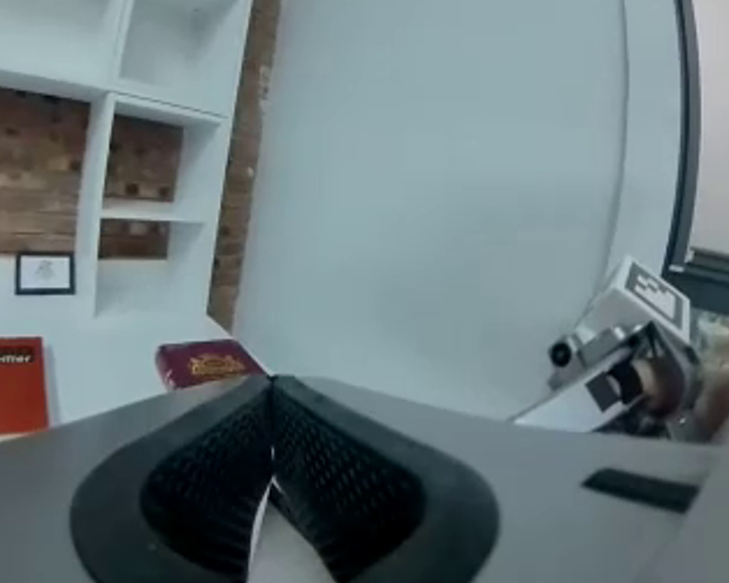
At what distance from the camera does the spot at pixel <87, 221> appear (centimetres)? approximately 59.2 cm
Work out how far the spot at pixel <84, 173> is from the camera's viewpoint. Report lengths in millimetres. approximately 618 mm
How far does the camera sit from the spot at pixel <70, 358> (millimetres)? approximately 494 mm
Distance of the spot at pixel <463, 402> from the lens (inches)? approximately 32.5 in
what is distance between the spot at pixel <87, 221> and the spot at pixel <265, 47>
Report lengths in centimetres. approximately 87.6 cm
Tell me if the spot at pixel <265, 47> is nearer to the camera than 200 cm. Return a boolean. true
